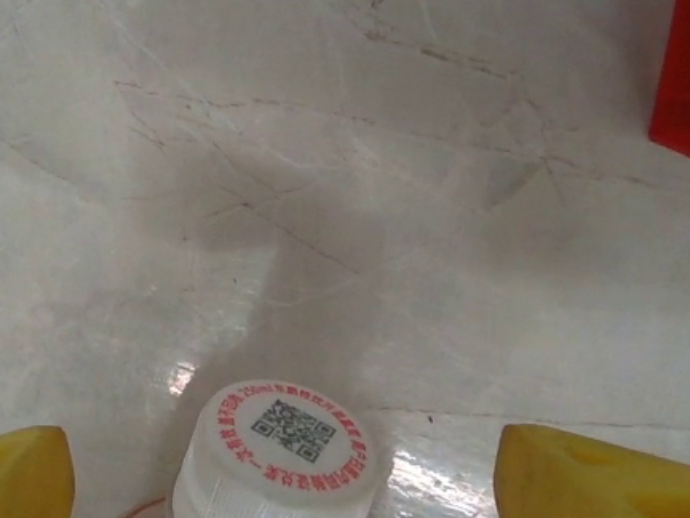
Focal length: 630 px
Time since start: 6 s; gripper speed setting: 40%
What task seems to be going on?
The gripper seems to be lining up to grasp a capped bottle.
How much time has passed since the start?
6 seconds have passed since the start.
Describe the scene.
A white cap printed with a QR code and red text sits between two yellow gripper fingers at the bottom of the view. The surface behind it is shiny, grey and marble-like, with brownish veins and soft shadows. Part of a red object shows at the upper right edge.
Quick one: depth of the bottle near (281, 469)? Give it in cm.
Depth: 9.2 cm.
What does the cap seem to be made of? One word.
Plastic
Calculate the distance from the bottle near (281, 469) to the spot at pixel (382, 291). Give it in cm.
I get 4.1 cm.
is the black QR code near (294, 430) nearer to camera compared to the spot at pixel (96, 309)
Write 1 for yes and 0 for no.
1
